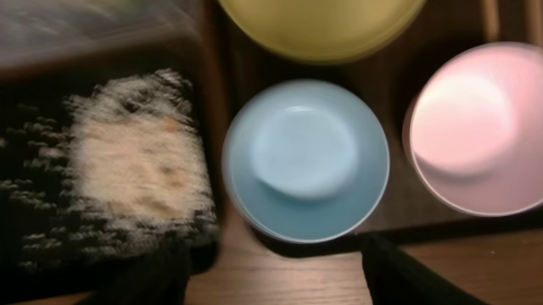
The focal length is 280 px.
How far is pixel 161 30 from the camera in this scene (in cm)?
24.5

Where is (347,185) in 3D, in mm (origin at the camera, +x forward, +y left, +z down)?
(234, -62, 28)

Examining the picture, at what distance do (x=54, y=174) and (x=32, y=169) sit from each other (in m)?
0.023

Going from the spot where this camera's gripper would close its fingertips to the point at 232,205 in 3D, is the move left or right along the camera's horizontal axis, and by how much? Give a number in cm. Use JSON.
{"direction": "left", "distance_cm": 3.8}

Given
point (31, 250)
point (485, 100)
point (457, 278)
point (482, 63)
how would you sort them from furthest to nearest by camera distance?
point (31, 250), point (457, 278), point (485, 100), point (482, 63)

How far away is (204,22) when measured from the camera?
0.792 ft

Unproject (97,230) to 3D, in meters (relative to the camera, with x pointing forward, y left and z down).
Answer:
(0.265, 0.172, 0.076)

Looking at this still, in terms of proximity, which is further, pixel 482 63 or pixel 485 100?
pixel 485 100

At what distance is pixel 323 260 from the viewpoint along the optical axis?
25.3 cm

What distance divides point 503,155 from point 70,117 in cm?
38.3

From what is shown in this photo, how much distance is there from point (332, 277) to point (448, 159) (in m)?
0.146

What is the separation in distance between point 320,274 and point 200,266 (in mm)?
113

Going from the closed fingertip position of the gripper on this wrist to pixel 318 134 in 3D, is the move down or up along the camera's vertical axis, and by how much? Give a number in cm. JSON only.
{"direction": "up", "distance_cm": 5.0}

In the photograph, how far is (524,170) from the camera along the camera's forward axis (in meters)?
0.208

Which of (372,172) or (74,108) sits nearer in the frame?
(372,172)

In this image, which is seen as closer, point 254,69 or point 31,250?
point 254,69

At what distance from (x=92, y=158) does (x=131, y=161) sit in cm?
4.0

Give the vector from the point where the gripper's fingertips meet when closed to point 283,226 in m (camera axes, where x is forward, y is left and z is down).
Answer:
(0.121, -0.008, 0.024)

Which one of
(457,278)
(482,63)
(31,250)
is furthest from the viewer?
(31,250)

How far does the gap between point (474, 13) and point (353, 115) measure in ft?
0.446

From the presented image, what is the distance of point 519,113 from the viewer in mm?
213

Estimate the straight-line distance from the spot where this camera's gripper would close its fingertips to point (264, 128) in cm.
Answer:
14.2

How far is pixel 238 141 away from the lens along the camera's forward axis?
21.1 centimetres

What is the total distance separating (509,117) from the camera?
219 mm

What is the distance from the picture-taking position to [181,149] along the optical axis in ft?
0.827

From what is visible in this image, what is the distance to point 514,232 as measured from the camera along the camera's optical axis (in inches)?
9.37

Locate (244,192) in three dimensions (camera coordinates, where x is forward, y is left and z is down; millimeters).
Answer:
(213, 23, 31)
